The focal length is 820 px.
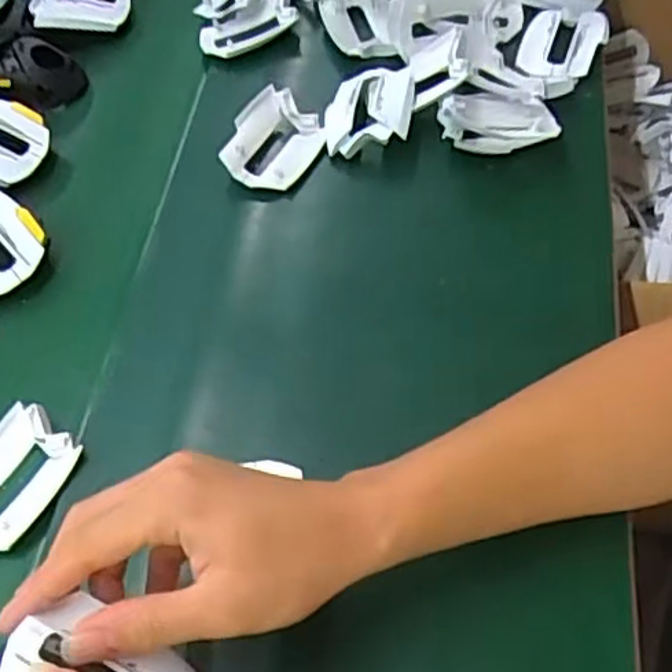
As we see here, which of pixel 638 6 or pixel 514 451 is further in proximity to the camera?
pixel 638 6

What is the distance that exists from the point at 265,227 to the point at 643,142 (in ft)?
1.284

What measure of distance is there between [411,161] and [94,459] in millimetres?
286

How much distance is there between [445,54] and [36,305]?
33.6 cm

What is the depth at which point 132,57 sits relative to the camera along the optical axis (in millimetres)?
677

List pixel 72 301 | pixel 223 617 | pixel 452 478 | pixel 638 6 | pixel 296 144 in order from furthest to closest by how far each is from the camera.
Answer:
pixel 638 6, pixel 296 144, pixel 72 301, pixel 452 478, pixel 223 617

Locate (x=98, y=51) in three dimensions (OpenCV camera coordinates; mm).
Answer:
(-191, -227, 666)

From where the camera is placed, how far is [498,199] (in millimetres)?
552

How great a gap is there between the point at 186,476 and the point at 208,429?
0.134 metres

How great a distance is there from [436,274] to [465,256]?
0.92 inches

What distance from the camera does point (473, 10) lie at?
631 mm

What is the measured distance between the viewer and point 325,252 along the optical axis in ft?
1.696

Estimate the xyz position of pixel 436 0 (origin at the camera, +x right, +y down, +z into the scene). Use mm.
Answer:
(73, -243, 609)

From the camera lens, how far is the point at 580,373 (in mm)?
402

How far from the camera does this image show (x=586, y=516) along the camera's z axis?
0.392 m

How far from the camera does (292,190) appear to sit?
1.841 ft

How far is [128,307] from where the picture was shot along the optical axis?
0.522m

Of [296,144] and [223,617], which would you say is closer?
[223,617]

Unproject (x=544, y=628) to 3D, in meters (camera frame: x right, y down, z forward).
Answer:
(0.100, 0.140, 0.385)

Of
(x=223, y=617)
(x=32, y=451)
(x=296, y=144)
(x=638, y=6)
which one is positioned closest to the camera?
(x=223, y=617)

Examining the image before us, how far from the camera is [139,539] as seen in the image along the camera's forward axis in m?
0.313

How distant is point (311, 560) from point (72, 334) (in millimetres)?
268

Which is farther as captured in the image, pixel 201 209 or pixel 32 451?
pixel 201 209
